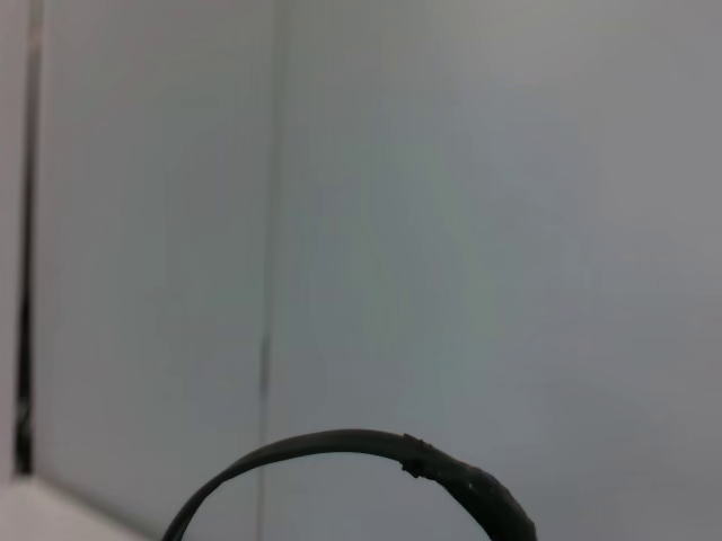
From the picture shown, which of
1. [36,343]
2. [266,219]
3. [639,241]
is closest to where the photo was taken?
[639,241]

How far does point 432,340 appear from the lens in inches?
17.58

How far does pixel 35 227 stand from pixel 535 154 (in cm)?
59.1

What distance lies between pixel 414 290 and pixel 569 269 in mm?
106

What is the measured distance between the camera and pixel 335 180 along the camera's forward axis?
0.491 meters

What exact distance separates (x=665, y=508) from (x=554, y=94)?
23.3cm

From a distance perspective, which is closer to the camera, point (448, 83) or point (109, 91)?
point (448, 83)

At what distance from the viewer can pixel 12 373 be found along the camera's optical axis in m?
0.767

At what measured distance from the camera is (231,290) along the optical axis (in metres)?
0.566

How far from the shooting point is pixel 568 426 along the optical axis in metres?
0.393

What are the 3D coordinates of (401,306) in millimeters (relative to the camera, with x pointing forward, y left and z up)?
(460, -22, -23)

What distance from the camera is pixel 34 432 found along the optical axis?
786mm

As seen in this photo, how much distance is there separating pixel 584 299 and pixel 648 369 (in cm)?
4.9

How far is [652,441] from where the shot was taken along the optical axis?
0.365m

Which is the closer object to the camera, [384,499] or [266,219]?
[384,499]

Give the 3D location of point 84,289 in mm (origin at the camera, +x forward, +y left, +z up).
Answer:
(705, 291, -17)

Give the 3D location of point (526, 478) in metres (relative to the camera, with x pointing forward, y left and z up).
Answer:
(0.411, -0.094, -0.124)

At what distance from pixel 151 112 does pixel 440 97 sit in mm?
308

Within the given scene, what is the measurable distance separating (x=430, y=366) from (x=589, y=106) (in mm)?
187

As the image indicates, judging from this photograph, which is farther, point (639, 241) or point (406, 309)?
point (406, 309)

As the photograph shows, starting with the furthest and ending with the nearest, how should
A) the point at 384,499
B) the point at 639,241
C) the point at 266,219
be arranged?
the point at 266,219 > the point at 384,499 > the point at 639,241

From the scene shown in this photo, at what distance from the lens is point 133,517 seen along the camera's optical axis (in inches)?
26.17

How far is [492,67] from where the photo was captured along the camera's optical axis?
411 millimetres
